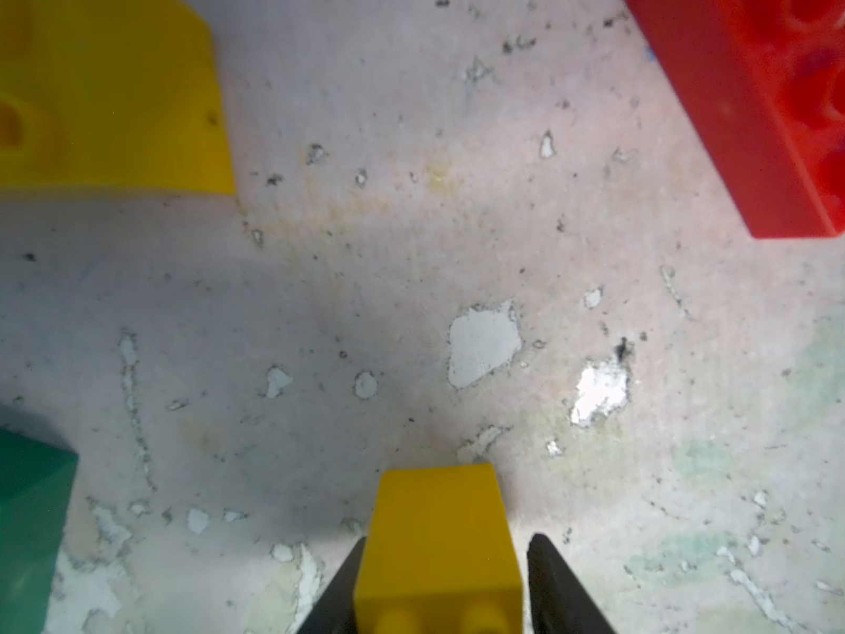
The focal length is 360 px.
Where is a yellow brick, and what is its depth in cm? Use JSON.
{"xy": [440, 582], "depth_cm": 6.6}
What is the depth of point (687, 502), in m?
0.11
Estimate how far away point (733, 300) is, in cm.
9.3
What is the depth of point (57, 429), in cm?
9.5
